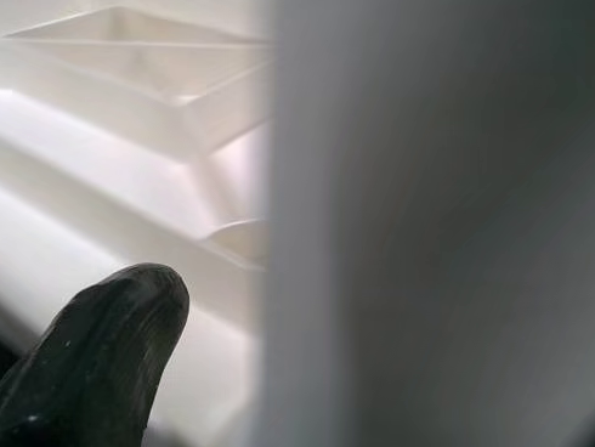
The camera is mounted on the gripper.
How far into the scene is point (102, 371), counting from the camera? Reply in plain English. The estimated depth of point (102, 371) from the camera is 7.0 centimeters.
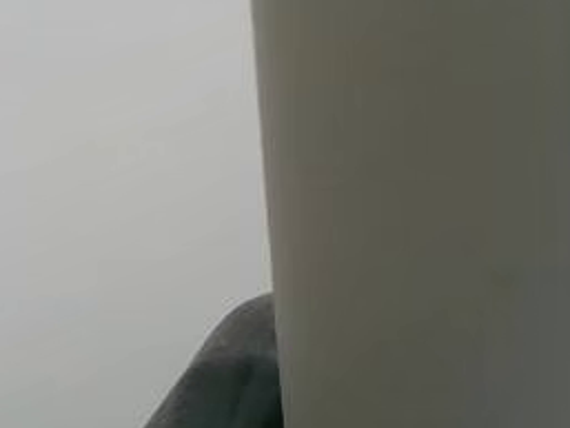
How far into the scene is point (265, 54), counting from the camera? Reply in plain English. The estimated depth of point (265, 54) from the camera is 5.7 centimeters.
